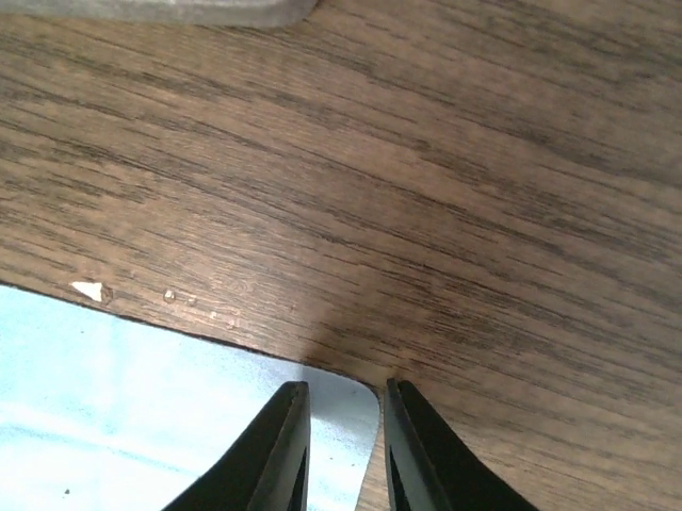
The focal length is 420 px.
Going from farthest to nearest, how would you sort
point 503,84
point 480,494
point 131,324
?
point 131,324, point 503,84, point 480,494

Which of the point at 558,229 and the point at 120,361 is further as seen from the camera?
the point at 120,361

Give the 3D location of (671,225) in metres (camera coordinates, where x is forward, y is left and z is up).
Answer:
(0.079, -0.064, 0.006)

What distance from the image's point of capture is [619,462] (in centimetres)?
9.4

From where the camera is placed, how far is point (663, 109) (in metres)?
0.074

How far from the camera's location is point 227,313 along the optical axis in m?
0.096

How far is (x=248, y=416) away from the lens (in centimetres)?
10.3

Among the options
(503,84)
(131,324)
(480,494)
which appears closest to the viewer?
(480,494)

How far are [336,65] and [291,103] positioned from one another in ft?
0.037

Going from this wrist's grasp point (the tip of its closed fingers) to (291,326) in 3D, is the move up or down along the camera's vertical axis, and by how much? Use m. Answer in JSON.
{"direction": "up", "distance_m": 0.018}

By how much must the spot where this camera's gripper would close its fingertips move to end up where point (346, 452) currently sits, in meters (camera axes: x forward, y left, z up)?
(0.007, 0.000, -0.015)

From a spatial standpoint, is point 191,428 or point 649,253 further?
point 191,428

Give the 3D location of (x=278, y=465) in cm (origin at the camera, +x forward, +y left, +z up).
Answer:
(6.4, 0.9, -3.3)

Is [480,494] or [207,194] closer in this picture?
[480,494]

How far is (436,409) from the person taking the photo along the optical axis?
9.6cm

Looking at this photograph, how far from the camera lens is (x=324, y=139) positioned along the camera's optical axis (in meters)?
0.083

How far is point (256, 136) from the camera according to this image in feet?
0.278

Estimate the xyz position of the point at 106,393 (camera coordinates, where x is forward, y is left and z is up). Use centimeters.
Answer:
(10.7, 6.1, -3.6)

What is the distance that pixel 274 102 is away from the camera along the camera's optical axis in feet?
0.270

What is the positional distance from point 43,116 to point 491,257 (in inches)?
3.95

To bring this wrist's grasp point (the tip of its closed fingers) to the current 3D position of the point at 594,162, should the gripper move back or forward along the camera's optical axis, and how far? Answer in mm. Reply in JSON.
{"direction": "back", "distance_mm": 17}

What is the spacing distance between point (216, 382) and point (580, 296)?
85mm

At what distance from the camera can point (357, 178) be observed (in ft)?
0.276

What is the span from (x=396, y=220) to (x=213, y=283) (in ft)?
0.143

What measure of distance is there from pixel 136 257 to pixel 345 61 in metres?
0.063

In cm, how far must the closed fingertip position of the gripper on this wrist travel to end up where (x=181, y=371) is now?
4.1

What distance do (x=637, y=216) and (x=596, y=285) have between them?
1.5cm
